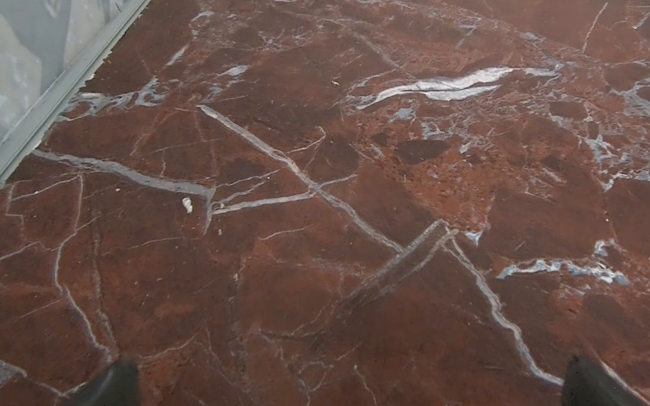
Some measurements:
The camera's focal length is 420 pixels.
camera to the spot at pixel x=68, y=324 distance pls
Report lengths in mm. 190 millimetres.
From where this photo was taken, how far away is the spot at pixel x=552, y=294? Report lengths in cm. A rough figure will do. 18 centimetres.
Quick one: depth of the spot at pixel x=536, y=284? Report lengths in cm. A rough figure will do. 18 centimetres.
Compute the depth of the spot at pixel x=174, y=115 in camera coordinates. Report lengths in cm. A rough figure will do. 24 centimetres.
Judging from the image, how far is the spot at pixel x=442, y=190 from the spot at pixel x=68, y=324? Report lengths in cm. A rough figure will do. 17 centimetres.
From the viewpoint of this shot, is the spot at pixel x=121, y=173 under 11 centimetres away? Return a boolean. False
